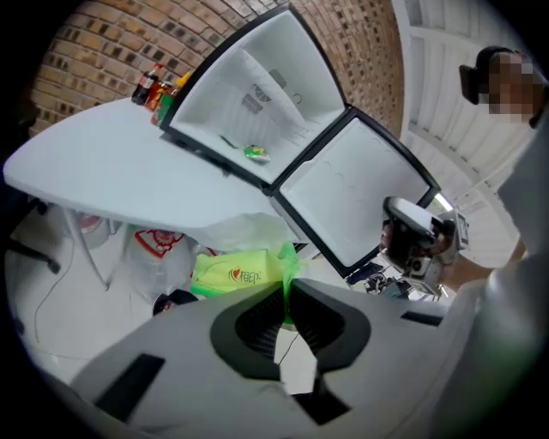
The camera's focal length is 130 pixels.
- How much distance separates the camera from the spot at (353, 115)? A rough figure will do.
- ~14 in
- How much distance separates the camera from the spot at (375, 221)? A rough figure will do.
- ~13 in
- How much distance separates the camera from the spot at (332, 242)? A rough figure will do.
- ~15 in
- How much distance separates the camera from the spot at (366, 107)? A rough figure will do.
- ~30 in
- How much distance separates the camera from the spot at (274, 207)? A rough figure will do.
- ~18 in
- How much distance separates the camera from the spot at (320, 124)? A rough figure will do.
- ~16 in
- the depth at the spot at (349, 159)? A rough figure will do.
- ~15 in
